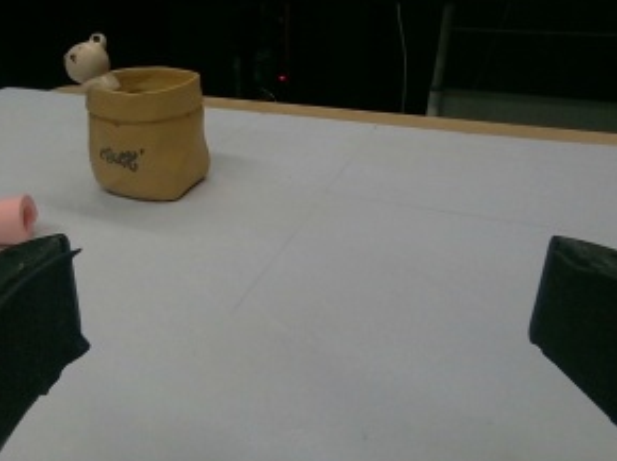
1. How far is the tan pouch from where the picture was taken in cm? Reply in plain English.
The camera's distance to the tan pouch comes out to 29.4 cm.
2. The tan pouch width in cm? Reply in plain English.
Edge to edge, the tan pouch spans 7.6 cm.
